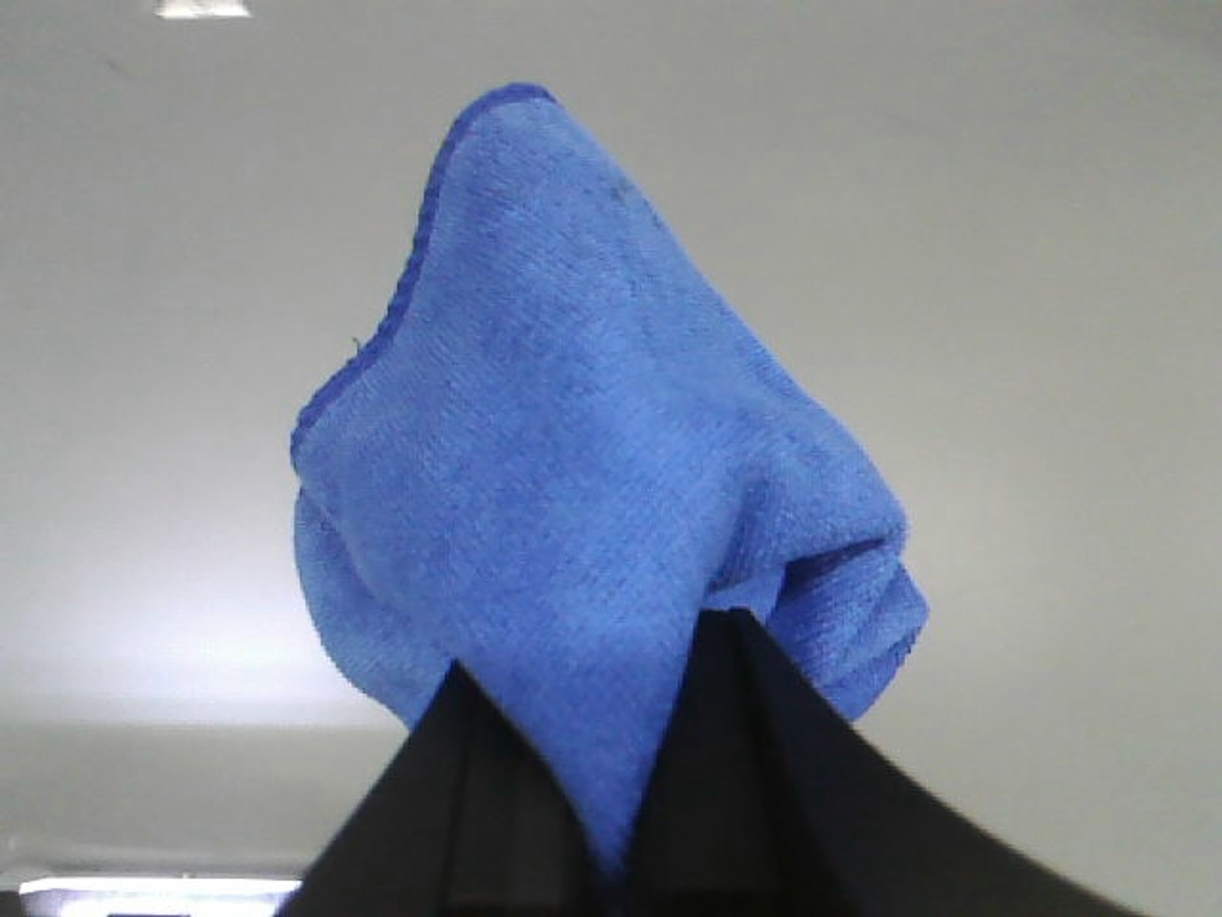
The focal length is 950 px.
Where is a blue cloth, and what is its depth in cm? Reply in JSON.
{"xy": [562, 459], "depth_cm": 10.9}
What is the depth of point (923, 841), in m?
0.067
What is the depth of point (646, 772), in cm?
8.5
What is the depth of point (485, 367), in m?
0.116
